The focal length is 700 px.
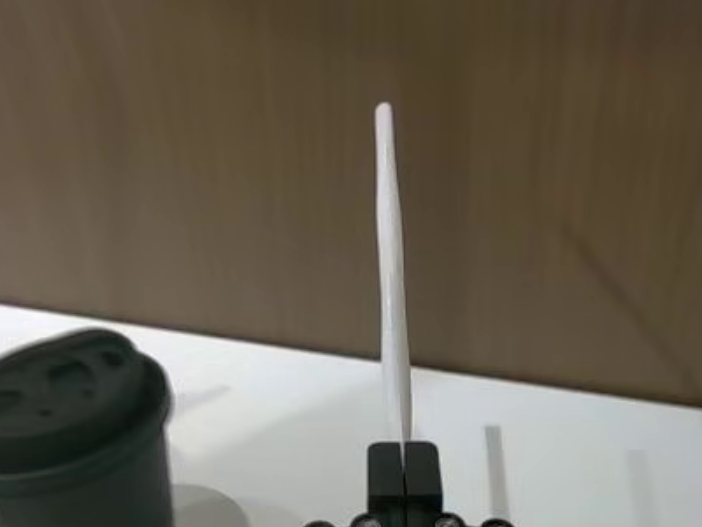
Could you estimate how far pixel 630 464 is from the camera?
36.2 centimetres

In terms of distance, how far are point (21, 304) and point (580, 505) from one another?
45.7 centimetres

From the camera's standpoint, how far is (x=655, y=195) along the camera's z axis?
0.359 m

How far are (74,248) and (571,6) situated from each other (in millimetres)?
381

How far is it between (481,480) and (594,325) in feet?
0.379

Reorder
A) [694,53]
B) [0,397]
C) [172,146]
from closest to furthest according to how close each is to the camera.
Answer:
[0,397], [694,53], [172,146]

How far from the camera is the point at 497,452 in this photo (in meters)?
0.378

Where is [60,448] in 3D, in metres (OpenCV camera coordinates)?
(-0.105, 0.067, 0.245)

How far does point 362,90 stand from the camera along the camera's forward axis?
15.55 inches

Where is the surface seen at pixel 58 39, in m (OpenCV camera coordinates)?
(-0.187, -0.143, 0.451)

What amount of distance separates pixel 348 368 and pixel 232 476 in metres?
0.122

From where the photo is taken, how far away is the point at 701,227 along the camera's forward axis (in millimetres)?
358

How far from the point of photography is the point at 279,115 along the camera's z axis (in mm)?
421

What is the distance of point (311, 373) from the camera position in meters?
0.462

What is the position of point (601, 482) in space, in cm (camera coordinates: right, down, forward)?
(13.0, 11.4, 35.1)

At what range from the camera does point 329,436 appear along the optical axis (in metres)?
0.400

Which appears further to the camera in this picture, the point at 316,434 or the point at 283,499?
the point at 316,434

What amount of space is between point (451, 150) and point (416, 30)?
6.6cm

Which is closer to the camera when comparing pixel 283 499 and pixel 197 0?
pixel 283 499

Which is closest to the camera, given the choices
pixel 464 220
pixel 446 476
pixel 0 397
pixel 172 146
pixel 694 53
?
pixel 0 397

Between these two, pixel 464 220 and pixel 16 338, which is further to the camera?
pixel 16 338

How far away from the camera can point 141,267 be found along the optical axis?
0.509m

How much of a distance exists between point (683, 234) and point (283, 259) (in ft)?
0.793
